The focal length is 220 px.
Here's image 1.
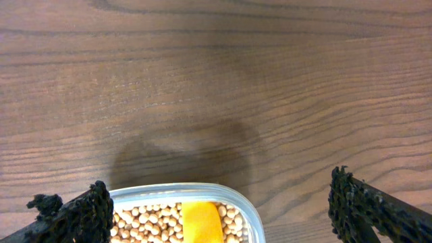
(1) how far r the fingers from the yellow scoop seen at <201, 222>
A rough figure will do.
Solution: 3 in
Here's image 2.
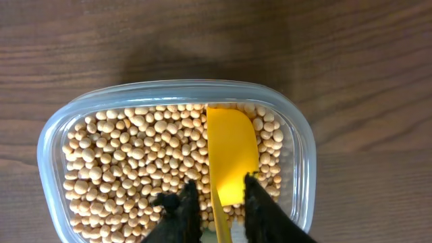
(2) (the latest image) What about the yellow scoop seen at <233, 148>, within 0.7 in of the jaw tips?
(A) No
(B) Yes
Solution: A
